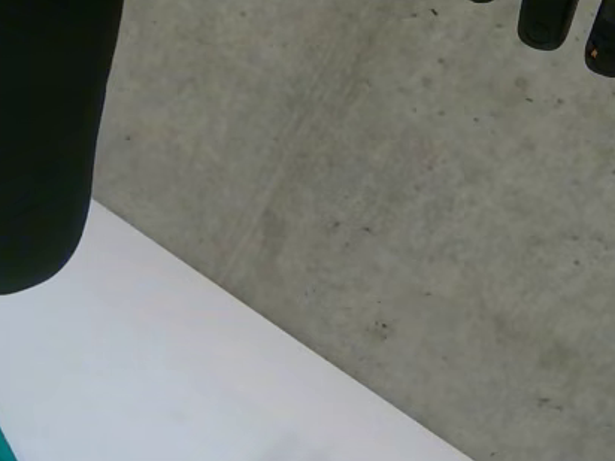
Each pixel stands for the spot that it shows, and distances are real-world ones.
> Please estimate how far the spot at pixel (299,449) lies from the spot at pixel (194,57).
493 millimeters
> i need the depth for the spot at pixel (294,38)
712 millimeters
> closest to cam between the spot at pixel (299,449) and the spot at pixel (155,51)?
The spot at pixel (299,449)
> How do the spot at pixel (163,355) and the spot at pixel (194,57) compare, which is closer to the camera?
The spot at pixel (163,355)
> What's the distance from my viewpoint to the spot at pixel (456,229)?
668 millimeters
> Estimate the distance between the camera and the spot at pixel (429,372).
698 millimeters
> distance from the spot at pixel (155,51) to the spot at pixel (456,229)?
450 millimeters
